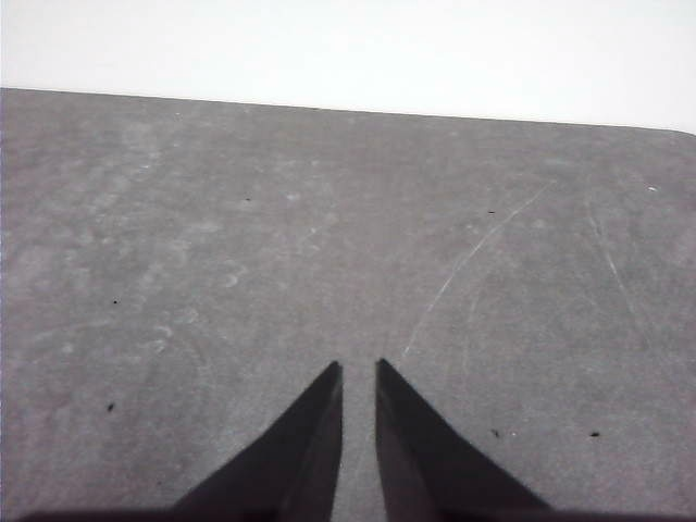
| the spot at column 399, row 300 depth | 34.1 centimeters |
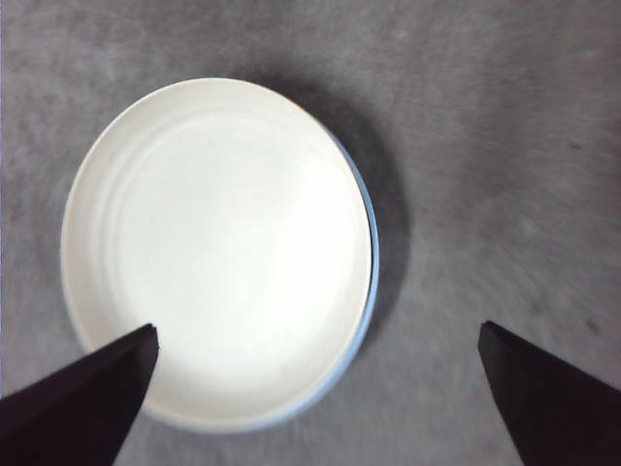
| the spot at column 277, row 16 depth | 27.4 centimeters |
